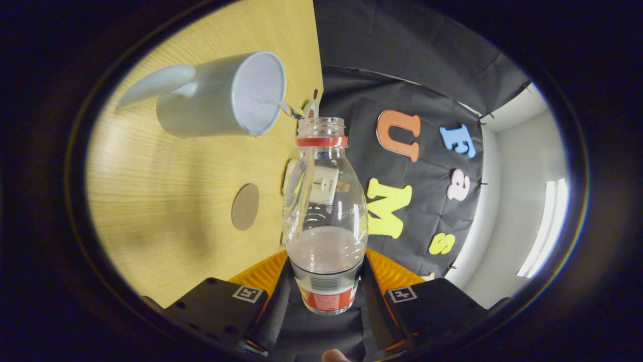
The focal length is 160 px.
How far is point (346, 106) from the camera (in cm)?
81.4
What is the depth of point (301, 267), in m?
0.099
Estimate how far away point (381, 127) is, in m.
0.836
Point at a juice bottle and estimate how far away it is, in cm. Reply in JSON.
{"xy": [325, 221], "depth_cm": 9.2}
